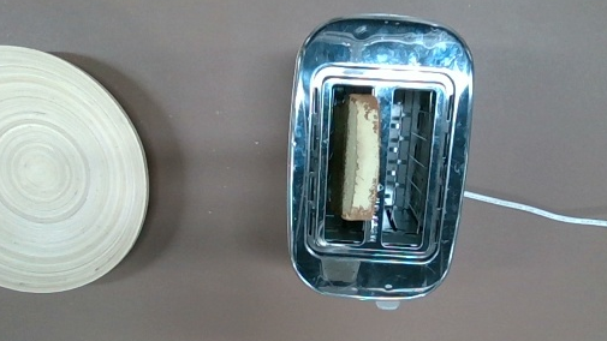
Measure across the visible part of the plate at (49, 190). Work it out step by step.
Physical span ≈ 29.4 cm
Edge pixels: (49, 54), (49, 292)
Apparent span = 292 − 54 = 238 px
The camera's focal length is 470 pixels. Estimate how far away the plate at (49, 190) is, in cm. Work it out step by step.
Depth = focal length × physical span / apparent span = 470 × 29.4 / 238 = 58.1 cm
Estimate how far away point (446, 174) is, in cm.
40.8
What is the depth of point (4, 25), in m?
0.56
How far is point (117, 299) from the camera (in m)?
0.64
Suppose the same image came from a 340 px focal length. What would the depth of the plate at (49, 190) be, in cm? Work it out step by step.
Depth = focal length × physical span / apparent span = 340 × 29.4 / 238 = 42.0 cm
